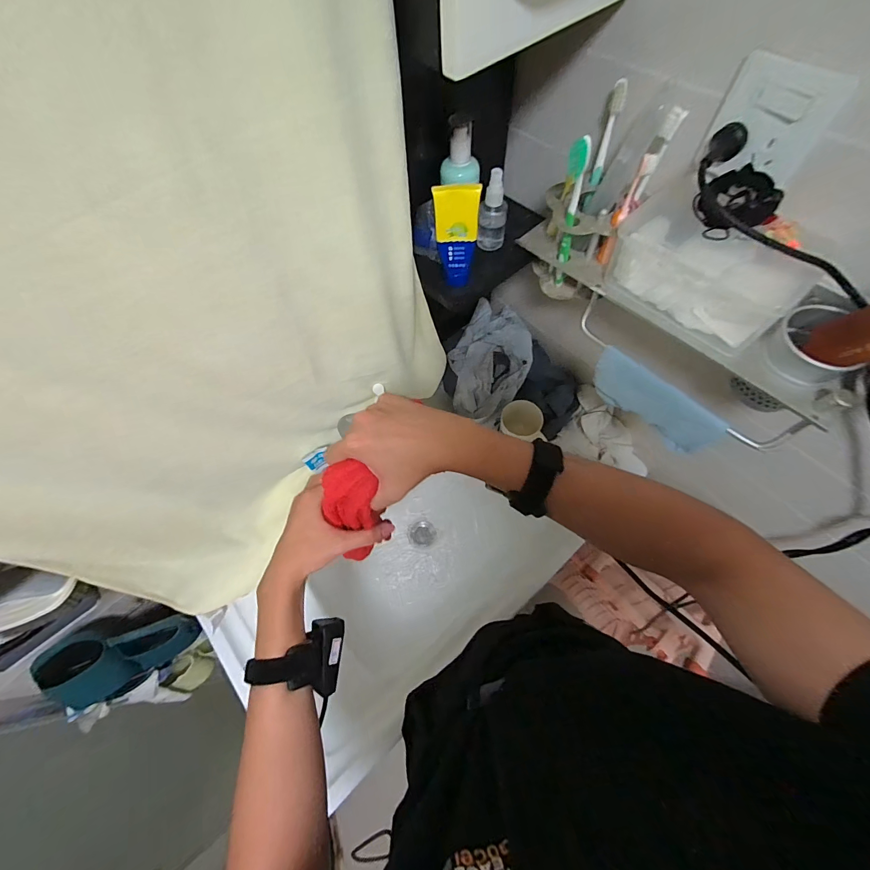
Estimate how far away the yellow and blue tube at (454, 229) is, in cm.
46.2
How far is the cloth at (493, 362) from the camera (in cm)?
77.6
